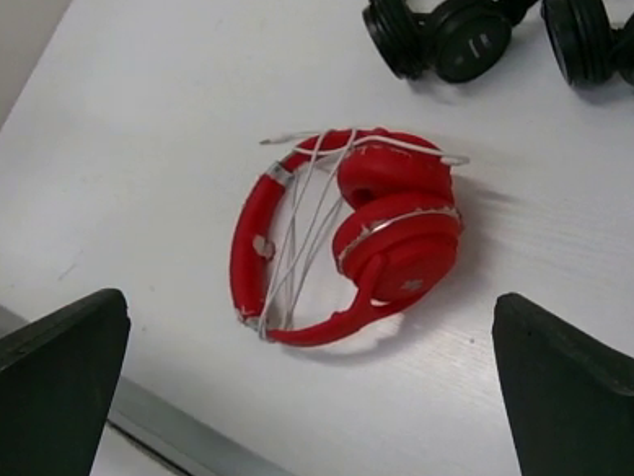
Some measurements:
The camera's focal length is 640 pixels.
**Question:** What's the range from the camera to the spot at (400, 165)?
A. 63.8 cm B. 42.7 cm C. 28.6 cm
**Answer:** B

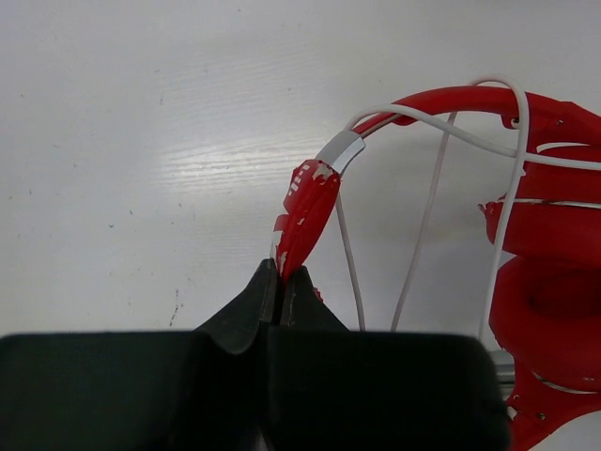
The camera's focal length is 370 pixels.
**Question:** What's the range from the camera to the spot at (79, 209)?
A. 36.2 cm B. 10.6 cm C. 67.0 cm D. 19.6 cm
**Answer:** A

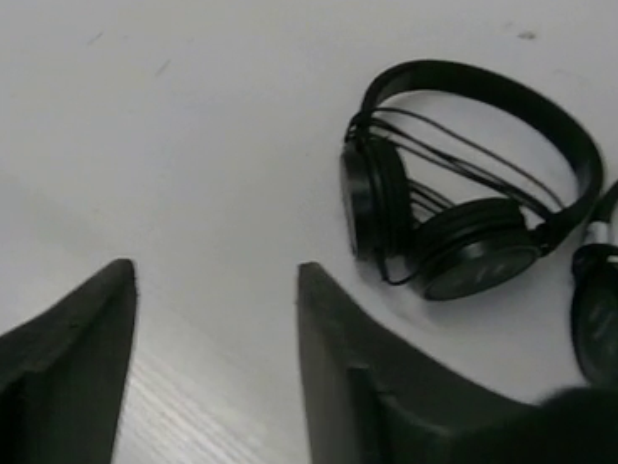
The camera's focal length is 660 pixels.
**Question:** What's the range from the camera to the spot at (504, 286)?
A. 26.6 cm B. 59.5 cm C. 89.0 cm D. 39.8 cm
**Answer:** D

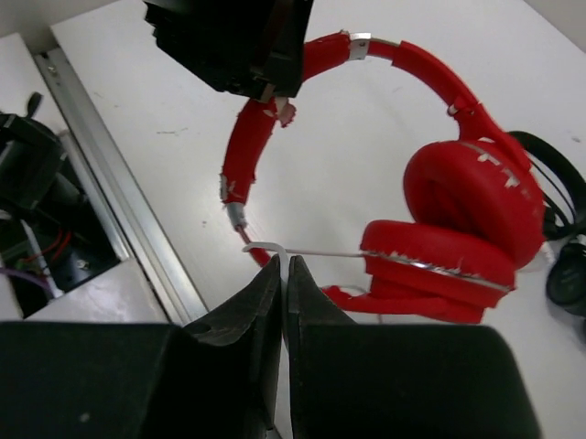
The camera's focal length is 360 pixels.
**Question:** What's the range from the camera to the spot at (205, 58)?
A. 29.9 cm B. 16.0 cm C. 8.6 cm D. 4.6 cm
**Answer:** B

